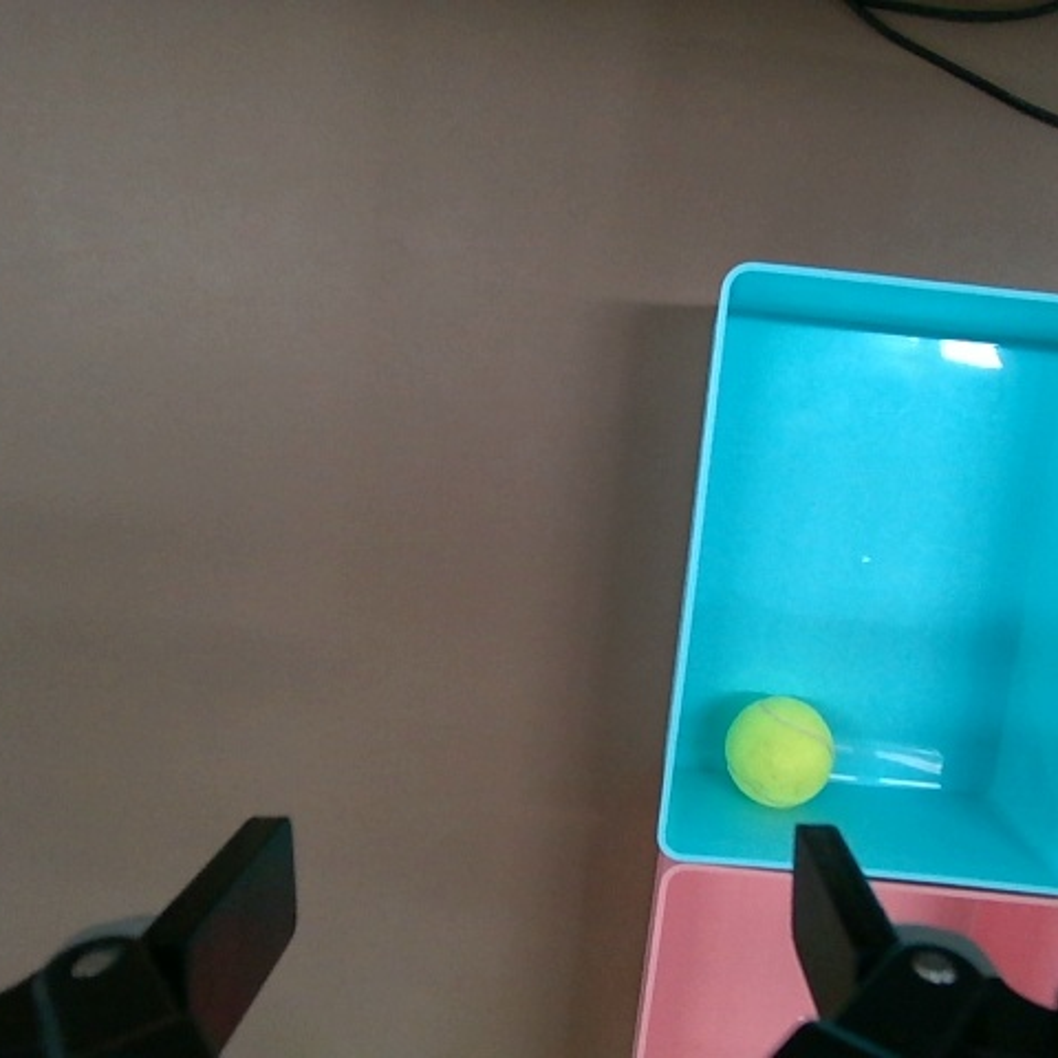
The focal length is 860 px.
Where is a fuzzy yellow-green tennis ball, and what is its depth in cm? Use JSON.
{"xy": [781, 750], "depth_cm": 51.4}
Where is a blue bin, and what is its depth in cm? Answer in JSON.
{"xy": [937, 457], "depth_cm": 53.4}
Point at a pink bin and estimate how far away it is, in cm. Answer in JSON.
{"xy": [726, 992], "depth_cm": 58.5}
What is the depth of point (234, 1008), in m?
0.126
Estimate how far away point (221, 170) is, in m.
0.509
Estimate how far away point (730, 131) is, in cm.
50.4
